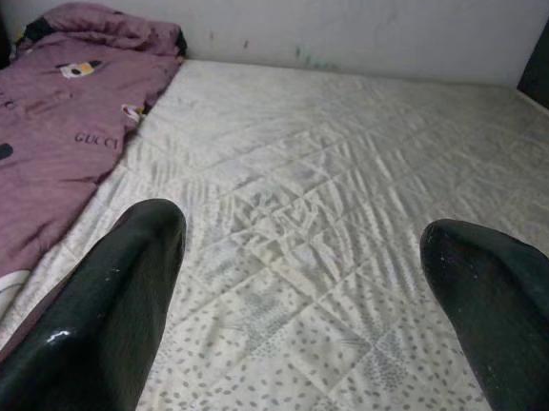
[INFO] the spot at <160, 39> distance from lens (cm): 123.3
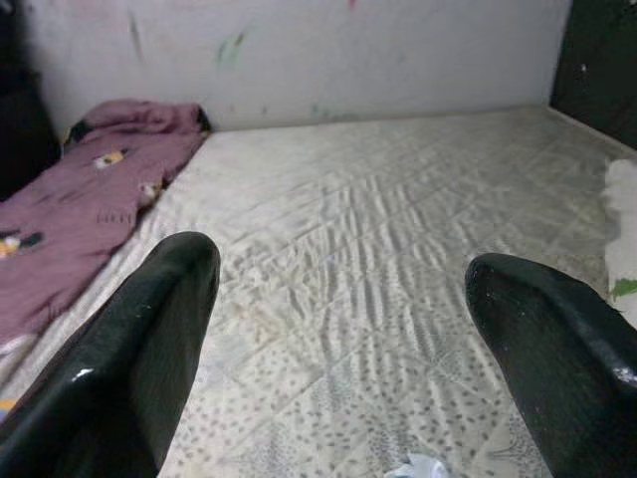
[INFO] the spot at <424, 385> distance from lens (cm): 53.1
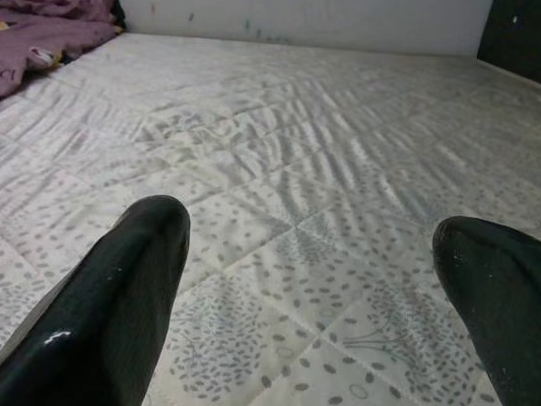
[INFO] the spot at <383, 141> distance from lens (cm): 64.4
